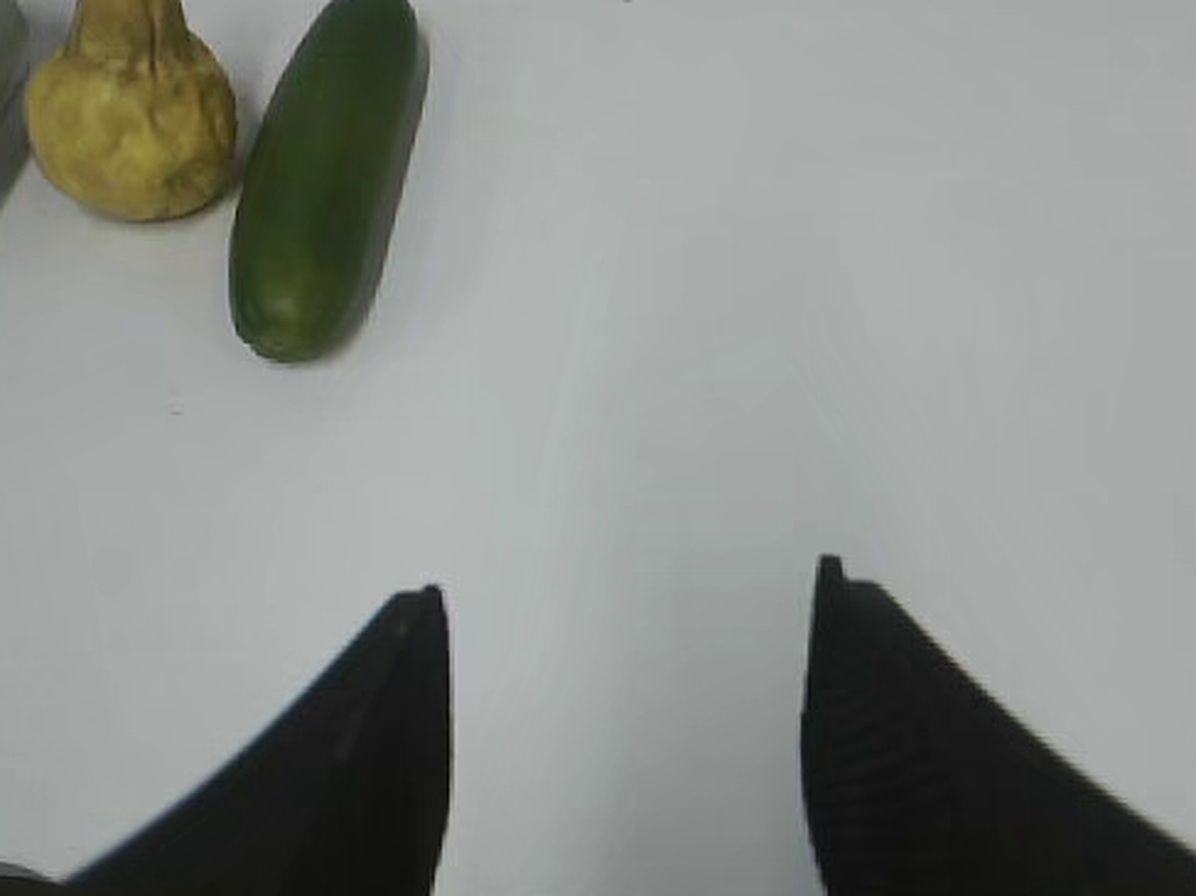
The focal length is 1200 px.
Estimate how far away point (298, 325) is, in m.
0.385
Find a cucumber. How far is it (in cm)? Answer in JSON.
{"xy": [327, 165], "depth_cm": 41.4}
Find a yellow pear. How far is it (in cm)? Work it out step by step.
Position in the image: (131, 111)
Endpoints: (33, 148), (208, 49)
Size in the image = sqrt((208 - 33)^2 + (148 - 49)^2) = 201 px
Real size: about 6.7 cm
Distance = focal length * real size / size in the image = 1200 * 6.7 / 201 = 40.0 cm
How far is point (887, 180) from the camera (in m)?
0.455
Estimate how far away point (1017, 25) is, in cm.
50.5
